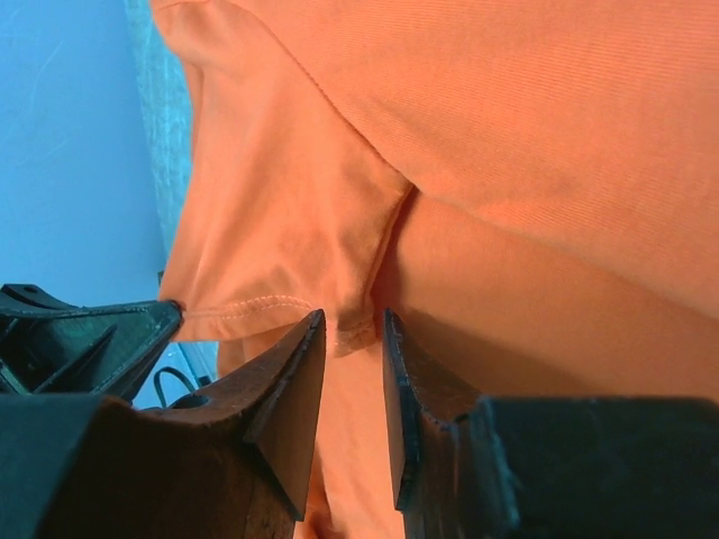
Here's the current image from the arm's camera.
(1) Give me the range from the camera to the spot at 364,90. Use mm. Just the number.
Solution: 126
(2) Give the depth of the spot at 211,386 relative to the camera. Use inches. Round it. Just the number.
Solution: 3
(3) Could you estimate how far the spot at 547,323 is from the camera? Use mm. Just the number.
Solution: 102
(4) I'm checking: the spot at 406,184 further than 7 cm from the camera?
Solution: yes
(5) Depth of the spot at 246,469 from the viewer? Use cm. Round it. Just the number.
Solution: 6
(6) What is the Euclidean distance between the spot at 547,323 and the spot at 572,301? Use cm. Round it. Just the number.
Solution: 1
